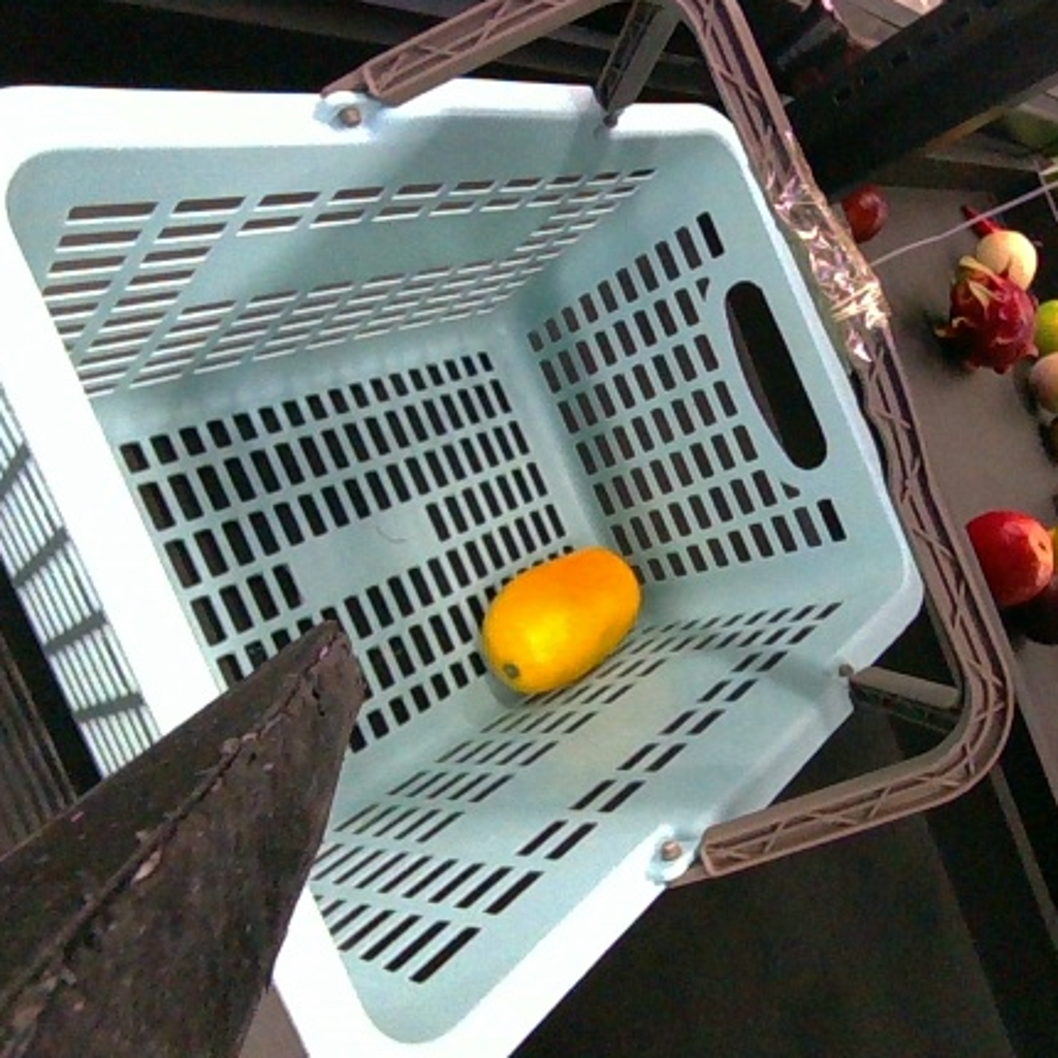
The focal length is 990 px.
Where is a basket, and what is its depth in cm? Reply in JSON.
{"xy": [340, 357], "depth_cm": 51.7}
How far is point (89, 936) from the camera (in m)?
0.061
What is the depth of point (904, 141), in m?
0.805
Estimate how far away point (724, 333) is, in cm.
54.4
